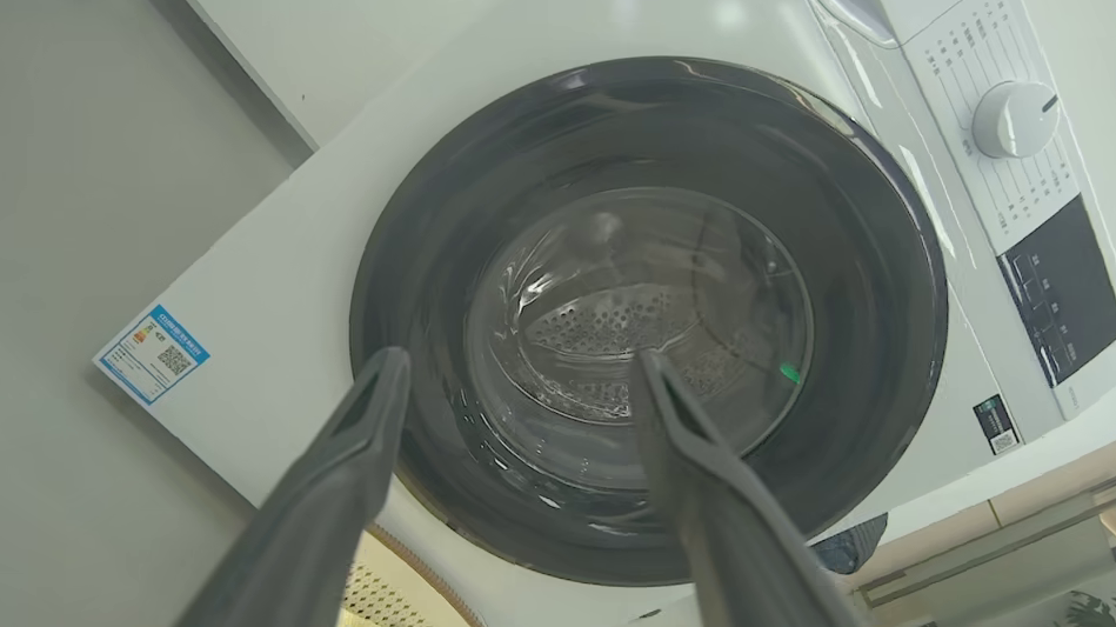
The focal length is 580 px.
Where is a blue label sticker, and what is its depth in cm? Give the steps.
Position in the image: (156, 355)
Edge pixels: (129, 332), (178, 383)
Span in pixels = √((178 - 129)² + (383 - 332)²) = 71 px
Actual span ≈ 6.4 cm
Depth = focal length · actual span / span in pixels = 580 · 6.4 / 71 = 52.3 cm
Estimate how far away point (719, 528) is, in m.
0.08
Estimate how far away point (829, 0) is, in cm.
38.8
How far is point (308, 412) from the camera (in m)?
0.54
